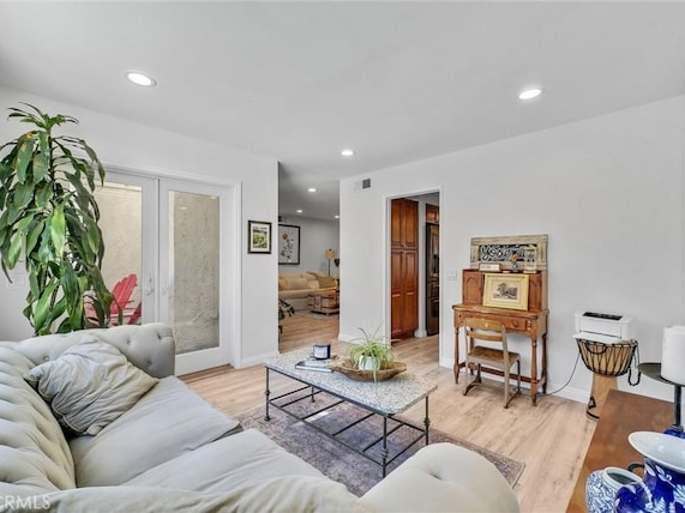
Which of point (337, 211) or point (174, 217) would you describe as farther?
point (337, 211)

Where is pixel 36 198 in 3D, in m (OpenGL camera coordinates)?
(-1.93, 0.37, -2.03)

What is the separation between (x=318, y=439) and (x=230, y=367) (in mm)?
1881

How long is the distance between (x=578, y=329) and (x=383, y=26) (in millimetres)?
2723

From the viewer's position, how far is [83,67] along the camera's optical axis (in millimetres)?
2143

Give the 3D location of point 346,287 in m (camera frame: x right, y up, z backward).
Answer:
(0.05, -0.47, -4.95)

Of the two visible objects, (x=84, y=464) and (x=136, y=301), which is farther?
(x=136, y=301)

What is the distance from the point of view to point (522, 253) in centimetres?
320

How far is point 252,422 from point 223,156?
2745mm

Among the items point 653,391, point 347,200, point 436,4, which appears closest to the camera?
point 436,4

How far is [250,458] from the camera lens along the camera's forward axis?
1290mm

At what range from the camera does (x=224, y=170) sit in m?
3.65

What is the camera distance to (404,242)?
4.94 m

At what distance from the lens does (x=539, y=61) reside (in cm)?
203

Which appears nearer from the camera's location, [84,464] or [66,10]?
[84,464]

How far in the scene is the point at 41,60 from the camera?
2072mm

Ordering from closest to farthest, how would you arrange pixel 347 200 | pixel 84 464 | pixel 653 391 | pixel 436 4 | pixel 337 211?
pixel 84 464
pixel 436 4
pixel 653 391
pixel 347 200
pixel 337 211

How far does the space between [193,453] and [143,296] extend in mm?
2369

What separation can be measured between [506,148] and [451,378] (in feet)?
8.10

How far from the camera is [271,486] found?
630 mm

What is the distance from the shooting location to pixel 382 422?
248 centimetres

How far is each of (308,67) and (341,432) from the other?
240 cm

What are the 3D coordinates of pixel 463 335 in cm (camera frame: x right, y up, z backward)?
(136, -88, -363)
